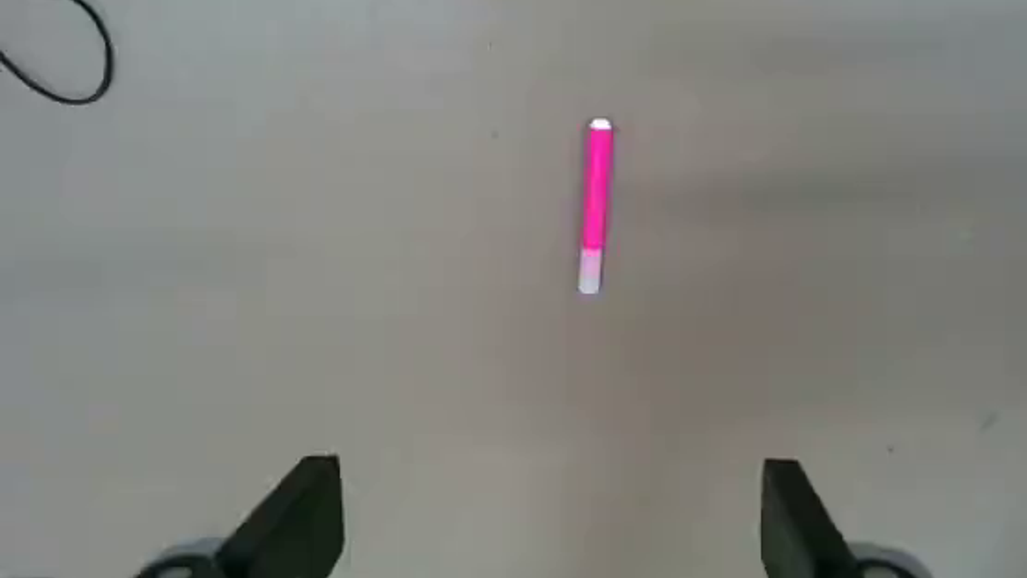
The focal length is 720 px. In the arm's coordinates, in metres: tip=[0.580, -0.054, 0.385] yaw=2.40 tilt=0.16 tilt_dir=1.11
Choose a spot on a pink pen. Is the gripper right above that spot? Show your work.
Pink pen: pixel (595, 204)
Where the gripper would land: (568, 161)
Gap right in the image ≈ 0.020 m
Gap up in the image ≈ -0.031 m
Image right, in the arm's axes = (cos(yaw), sin(yaw)) = (cos(2.40), sin(2.40)) = (-0.737, 0.675)
Image up, in the arm's axes = (-sin(yaw), cos(yaw)) = (-0.675, -0.737)
Move = gap right · image right + gap up · image up = 0.020 · (-0.737, 0.675) + (-0.031) · (-0.675, -0.737) = (0.006, 0.036) m
Goal = tip + move = (0.580, -0.054) + (0.006, 0.036) = (0.586, -0.018) m
Distance to move = √(0.006² + 0.036²) = 0.036 m
Lined up (within 0.02 m)? 0.036 ≥ 0.02, so no
